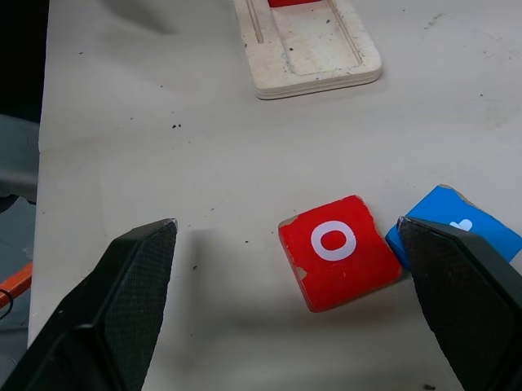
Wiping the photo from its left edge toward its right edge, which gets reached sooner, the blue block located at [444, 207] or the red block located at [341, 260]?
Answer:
The red block.
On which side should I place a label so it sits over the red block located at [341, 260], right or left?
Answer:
Right.
